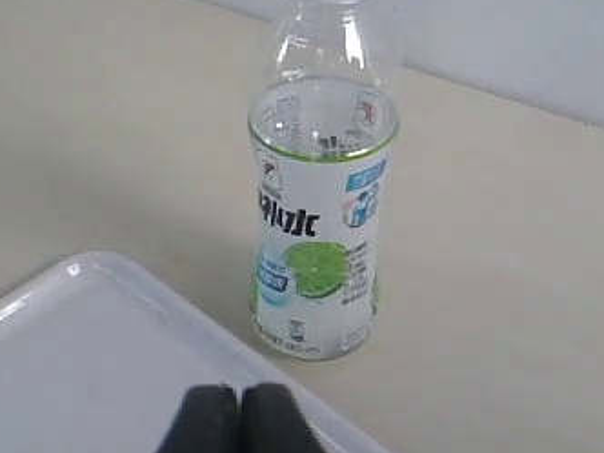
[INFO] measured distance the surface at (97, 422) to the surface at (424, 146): 312 mm.
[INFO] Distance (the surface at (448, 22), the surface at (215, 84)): 186 mm.
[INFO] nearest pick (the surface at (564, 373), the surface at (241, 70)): The surface at (564, 373).
